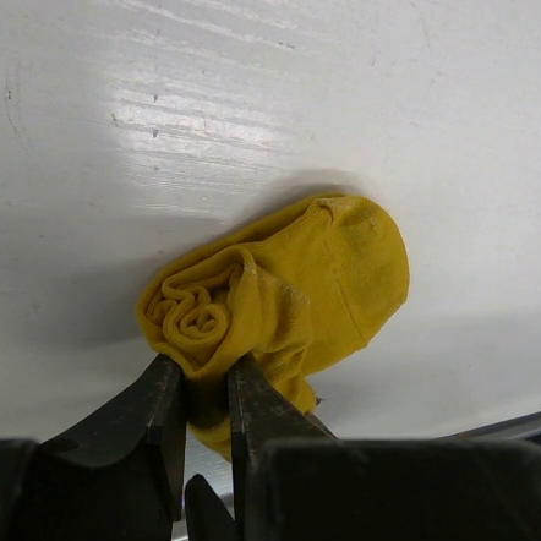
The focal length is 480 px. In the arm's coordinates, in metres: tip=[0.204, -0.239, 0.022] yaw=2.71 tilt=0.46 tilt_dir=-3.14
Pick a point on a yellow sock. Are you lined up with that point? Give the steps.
Yellow sock: at (322, 282)
Where the gripper would land: (191, 323)
Error right in the picture ≈ 0.041 m
Error up in the picture ≈ 0.013 m
Picture right, in the arm's axes = (cos(yaw), sin(yaw)) = (cos(2.71), sin(2.71)) = (-0.908, 0.418)
Picture up, in the arm's axes = (-sin(yaw), cos(yaw)) = (-0.418, -0.908)
Move = error right * picture right + error up * picture up = 0.041 * (-0.908, 0.418) + 0.013 * (-0.418, -0.908) = (-0.043, 0.005) m
Target = tip + move = (0.204, -0.239) + (-0.043, 0.005) = (0.161, -0.234) m
Distance to move = sqrt((-0.043)^2 + 0.005^2) = 0.043 m
Lined up (within 0.02 m)? 0.043 >= 0.02, so no
